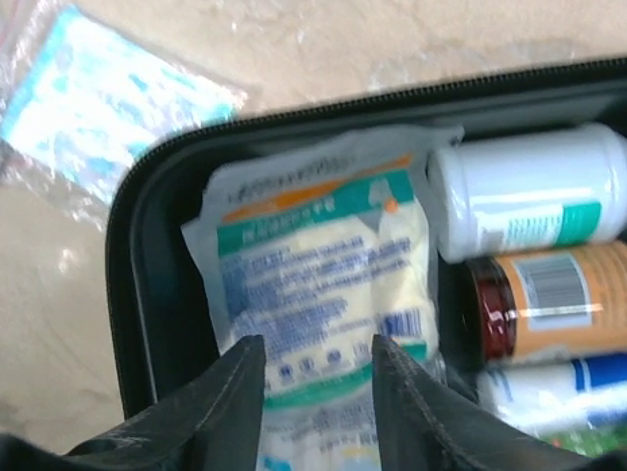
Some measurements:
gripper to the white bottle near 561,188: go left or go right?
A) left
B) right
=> B
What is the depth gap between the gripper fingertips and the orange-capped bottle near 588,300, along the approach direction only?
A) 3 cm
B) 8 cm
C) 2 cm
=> A
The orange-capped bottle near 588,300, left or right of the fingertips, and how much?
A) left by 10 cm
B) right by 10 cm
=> B
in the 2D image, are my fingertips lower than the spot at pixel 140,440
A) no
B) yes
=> A
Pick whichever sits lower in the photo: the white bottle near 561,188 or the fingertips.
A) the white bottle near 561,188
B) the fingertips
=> B
